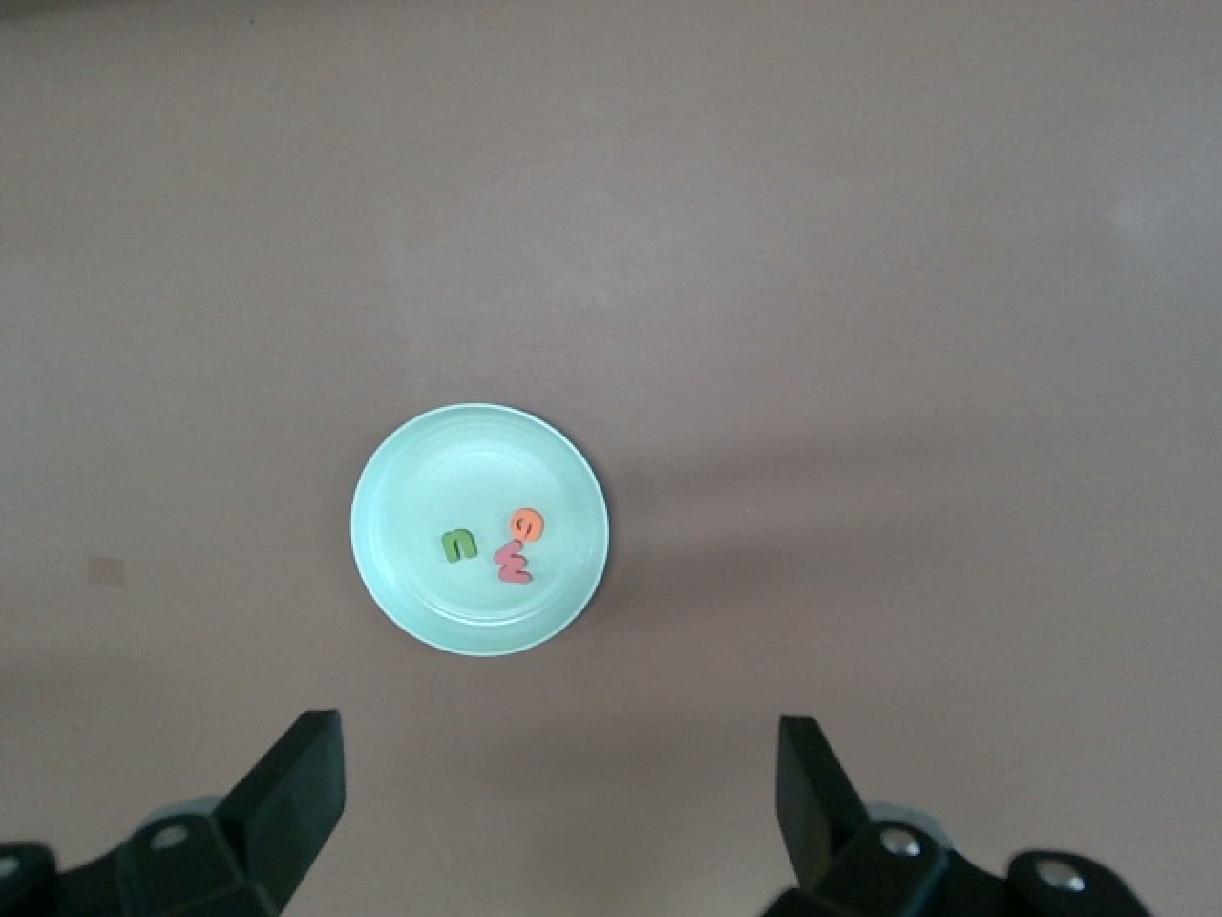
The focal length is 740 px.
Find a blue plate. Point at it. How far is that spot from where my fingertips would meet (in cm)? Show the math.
Where the fingertips would meet: at (567, 730), depth ≈ 16.4 cm
Blue plate: at (461, 491), depth ≈ 58.4 cm
Forward = object depth − fingertip depth = 58.4 − 16.4 = 42.0 cm
Right of the fingertips ≈ -11.1 cm
Down from the fingertips ≈ -3.6 cm
Total distance = √(forward² + right² + down²) = √(42.0² + (-11.1)² + (-3.6)²) = 43.6 cm
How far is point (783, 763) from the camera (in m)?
0.14
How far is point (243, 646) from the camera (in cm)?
61.1
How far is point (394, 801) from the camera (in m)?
0.62
